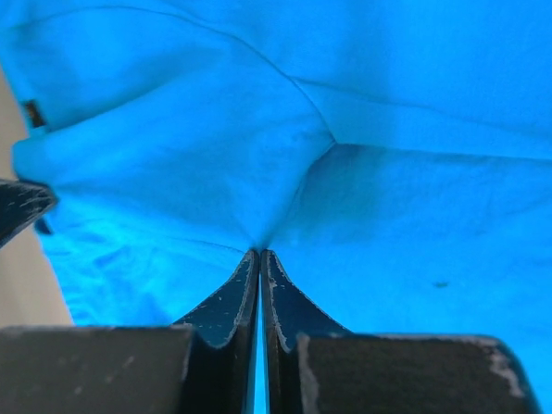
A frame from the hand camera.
| lens-to-point (34, 311) distance | 31.3 centimeters. |
| camera depth of point (257, 70) | 15.8 centimeters. |
| point (156, 225) depth from viewpoint | 19.7 centimeters. |
| depth reading for point (226, 262) | 20.1 centimeters. |
| camera depth of point (300, 95) | 15.5 centimeters. |
